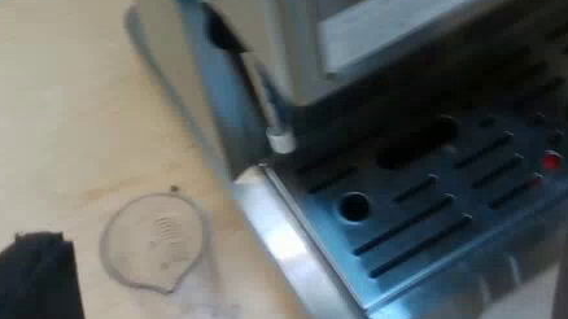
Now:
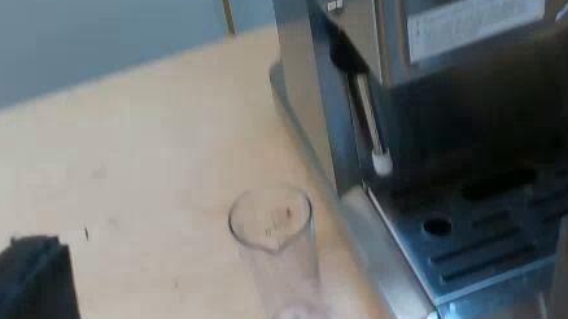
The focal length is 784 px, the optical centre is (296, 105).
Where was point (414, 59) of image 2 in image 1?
[331, 67]
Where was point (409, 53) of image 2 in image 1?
[323, 63]
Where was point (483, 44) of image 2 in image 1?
[415, 35]
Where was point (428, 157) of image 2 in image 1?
[332, 119]
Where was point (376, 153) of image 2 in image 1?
[274, 133]
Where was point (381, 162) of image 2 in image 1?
[282, 141]
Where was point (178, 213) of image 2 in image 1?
[38, 207]
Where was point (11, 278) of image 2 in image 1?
on the gripper
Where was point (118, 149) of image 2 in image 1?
out of view
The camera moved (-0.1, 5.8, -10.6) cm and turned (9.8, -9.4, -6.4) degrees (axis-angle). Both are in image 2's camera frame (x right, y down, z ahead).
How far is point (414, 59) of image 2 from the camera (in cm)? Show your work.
In image 1: (331, 67)
Lens distortion: small
Without the rotation = (331, 67) rotated by (-9.8, 9.4, 6.4) degrees = (459, 214)
Parallax in y = 214 - 59 = 155 px
Pixels from centre = 214 - 105 = 109 px
Depth = (focal length * move down - pixels from centre * move ahead) / parallax = (784 * 5.8 - 109 * (-10.6)) / 155 = (4547.2 - (-1155.4)) / 155 = 5702.6 / 155 = 36.8 cm
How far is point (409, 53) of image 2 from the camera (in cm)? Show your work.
In image 1: (323, 63)
Lens distortion: small
Without the rotation = (323, 63) rotated by (-9.8, 9.4, 6.4) degrees = (451, 209)
Parallax in y = 209 - 53 = 156 px
Pixels from centre = 209 - 105 = 104 px
Depth = (focal length * move down - pixels from centre * move ahead) / parallax = (784 * 5.8 - 104 * (-10.6)) / 156 = (4547.2 - (-1102.4)) / 156 = 5649.6 / 156 = 36.2 cm
